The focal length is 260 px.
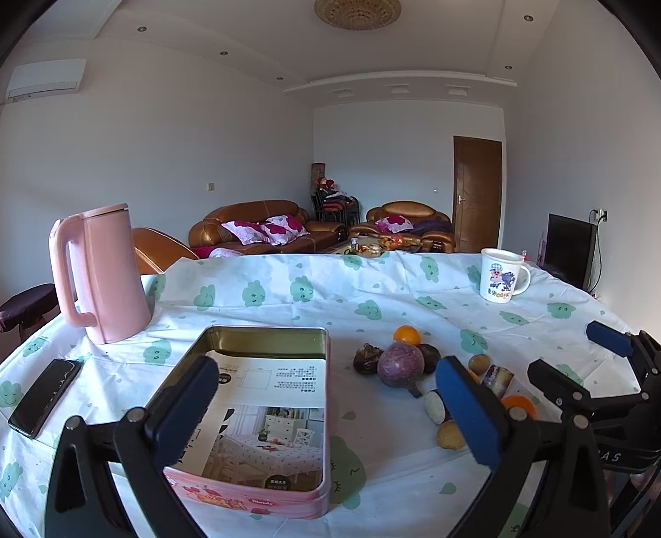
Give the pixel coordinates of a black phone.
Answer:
[45, 396]

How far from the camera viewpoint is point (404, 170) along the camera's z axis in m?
4.172

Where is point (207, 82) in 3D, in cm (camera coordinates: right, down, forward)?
(-146.0, -228.4, 230.1)

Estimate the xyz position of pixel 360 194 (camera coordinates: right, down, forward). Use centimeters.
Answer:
(54.6, -134.6, 456.5)

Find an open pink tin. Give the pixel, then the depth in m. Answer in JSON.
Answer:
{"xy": [265, 419], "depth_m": 0.208}

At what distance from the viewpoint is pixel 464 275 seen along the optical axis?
1.791ft

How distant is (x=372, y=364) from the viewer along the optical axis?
272mm

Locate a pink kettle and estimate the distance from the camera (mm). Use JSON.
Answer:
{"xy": [101, 276], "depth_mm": 287}

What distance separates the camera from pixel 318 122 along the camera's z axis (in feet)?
14.918

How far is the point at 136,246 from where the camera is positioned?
109.2 cm

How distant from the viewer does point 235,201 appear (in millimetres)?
3147

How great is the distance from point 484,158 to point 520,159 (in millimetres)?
822

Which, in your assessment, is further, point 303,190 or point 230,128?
point 303,190

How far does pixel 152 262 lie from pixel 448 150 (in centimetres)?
443.2

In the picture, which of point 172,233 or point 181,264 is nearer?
point 181,264

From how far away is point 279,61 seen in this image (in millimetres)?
2685

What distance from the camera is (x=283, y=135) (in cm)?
384.6

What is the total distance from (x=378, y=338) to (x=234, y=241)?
7.841 ft

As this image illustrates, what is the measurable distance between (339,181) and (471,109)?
2.833 meters

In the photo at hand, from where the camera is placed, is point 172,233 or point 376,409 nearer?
point 376,409
